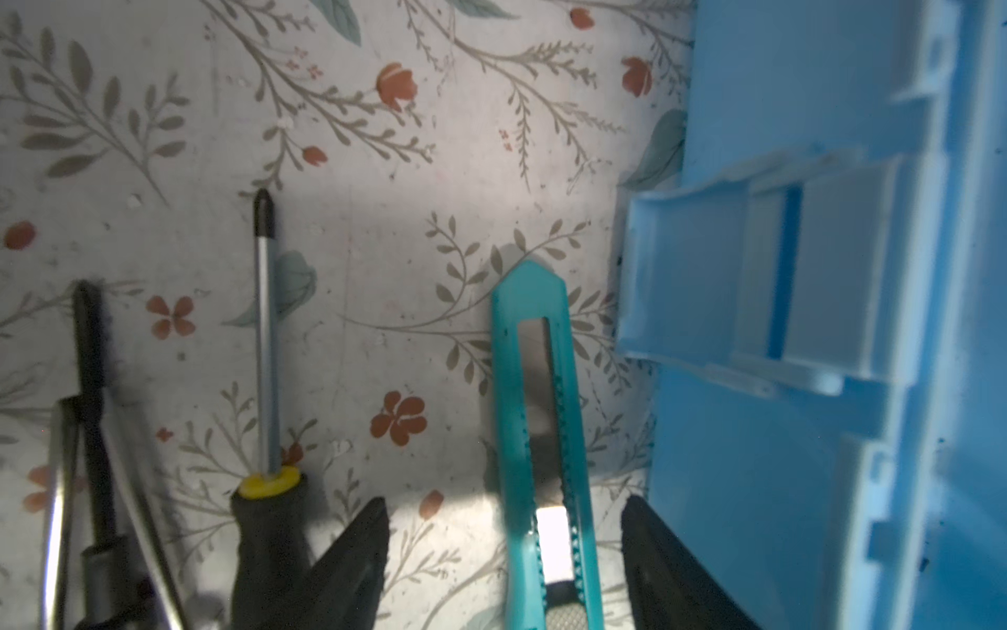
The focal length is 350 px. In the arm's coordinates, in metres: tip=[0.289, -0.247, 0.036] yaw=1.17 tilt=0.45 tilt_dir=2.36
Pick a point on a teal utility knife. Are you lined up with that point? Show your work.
Teal utility knife: at (536, 392)
Spot straight below the gripper: (487, 474)
Gap right in the image ≈ 0.016 m
Gap up in the image ≈ 0.025 m
Image right, in the arm's axes = (cos(yaw), sin(yaw)) = (cos(1.17), sin(1.17)) = (0.390, 0.921)
Image up, in the arm's axes = (-sin(yaw), cos(yaw)) = (-0.921, 0.390)
Move = gap right × image right + gap up × image up = 0.016 × (0.390, 0.921) + 0.025 × (-0.921, 0.390) = (-0.017, 0.024) m
Goal = tip + move = (0.289, -0.247) + (-0.017, 0.024) = (0.272, -0.223) m
Length of the move = √((-0.017)² + 0.024²) = 0.029 m
Lined up (within 0.02 m)? 0.029 ≥ 0.02, so no
